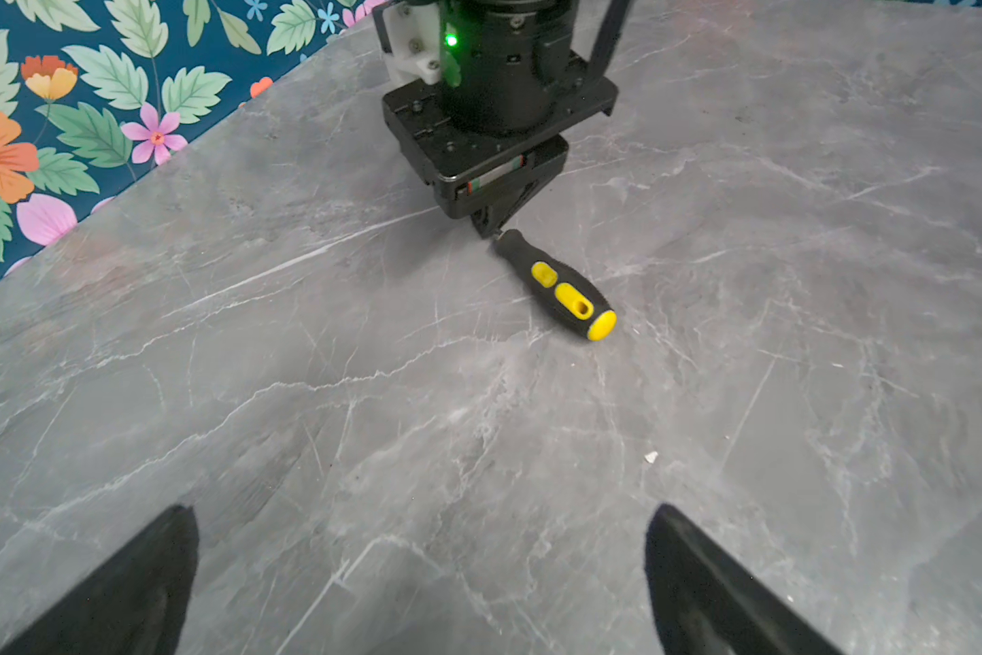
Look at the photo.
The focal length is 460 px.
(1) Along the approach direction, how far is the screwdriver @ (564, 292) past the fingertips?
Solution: 15.3 cm
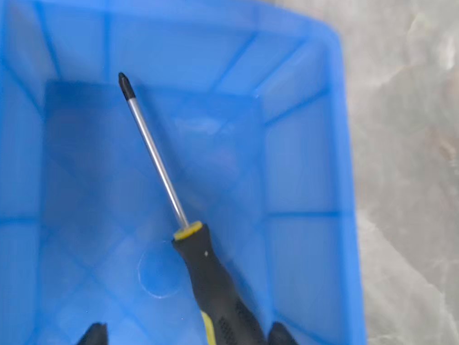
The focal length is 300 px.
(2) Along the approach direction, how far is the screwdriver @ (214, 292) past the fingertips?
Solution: 4.3 cm
